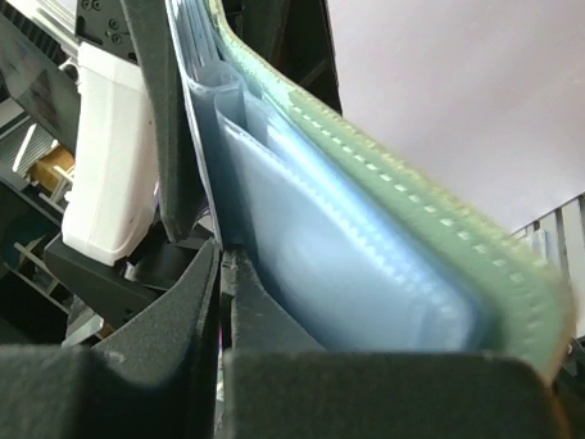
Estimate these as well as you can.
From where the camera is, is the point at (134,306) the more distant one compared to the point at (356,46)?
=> Nope.
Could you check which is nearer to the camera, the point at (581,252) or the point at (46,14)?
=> point at (581,252)
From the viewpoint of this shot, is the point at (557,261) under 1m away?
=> Yep.
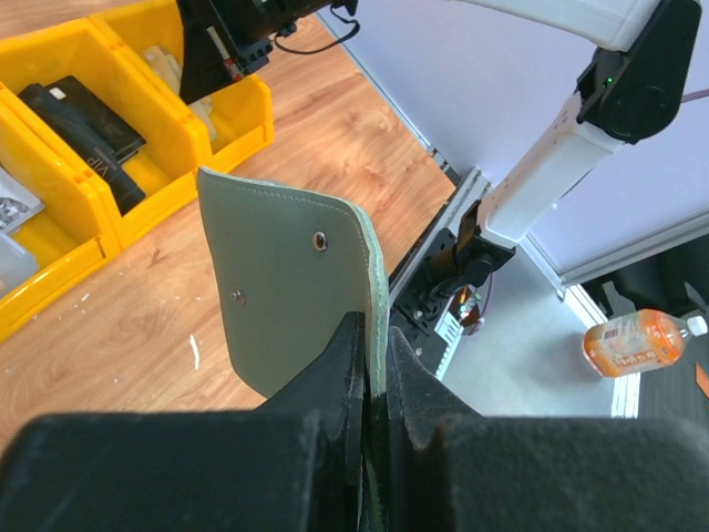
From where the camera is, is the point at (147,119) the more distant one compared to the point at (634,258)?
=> Nope.
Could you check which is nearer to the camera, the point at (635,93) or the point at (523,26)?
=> point at (635,93)
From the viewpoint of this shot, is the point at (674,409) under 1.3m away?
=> Nope.
